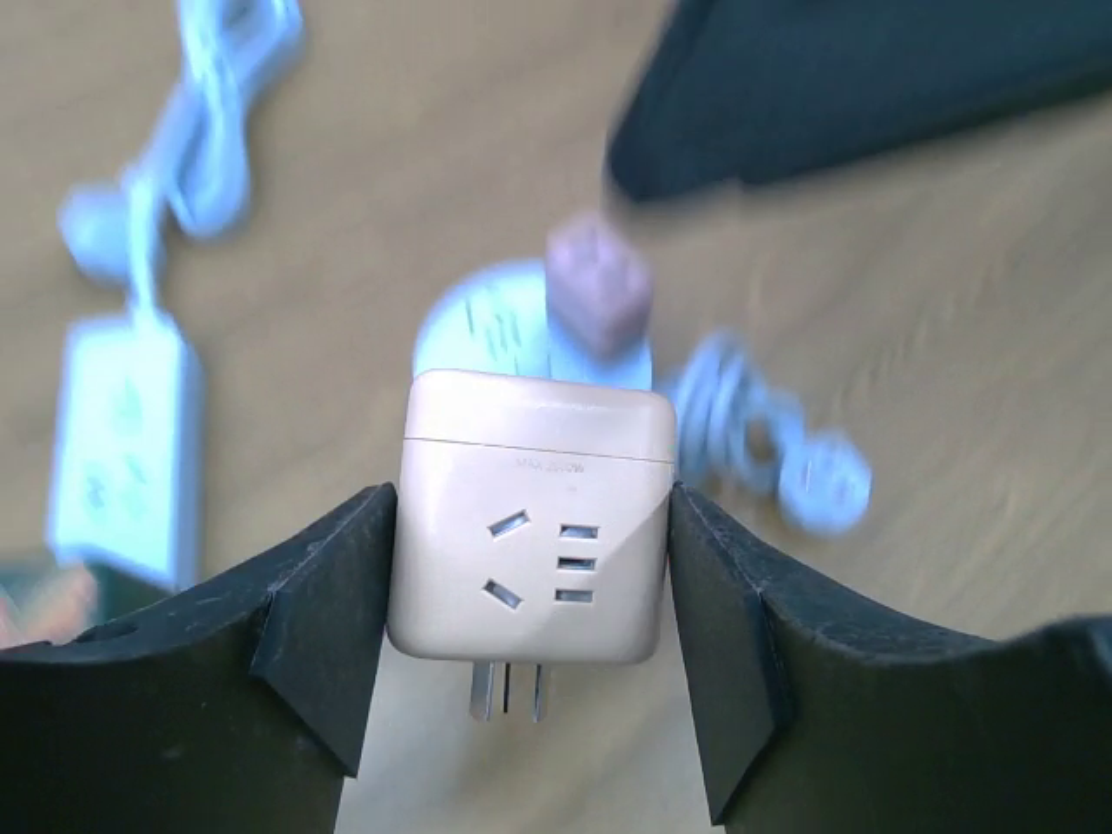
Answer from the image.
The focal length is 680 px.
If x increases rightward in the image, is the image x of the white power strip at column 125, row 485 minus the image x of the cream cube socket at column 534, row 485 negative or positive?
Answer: negative
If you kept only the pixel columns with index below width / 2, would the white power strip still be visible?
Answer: yes
